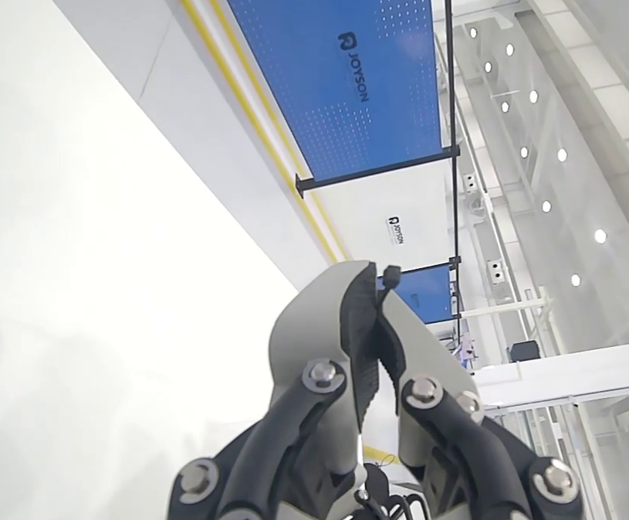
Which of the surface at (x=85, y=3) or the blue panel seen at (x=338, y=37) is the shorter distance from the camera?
I'd say the surface at (x=85, y=3).
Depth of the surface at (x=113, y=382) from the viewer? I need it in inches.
Its depth is about 10.0 in.
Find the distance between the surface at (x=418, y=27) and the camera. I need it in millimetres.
Maybe 1528 mm.
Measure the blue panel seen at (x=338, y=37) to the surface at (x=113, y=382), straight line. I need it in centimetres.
I get 170.9 cm.
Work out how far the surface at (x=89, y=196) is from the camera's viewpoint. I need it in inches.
Around 10.6 in.
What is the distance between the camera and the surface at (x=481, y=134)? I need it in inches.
Roughly 232.8 in from the viewpoint.
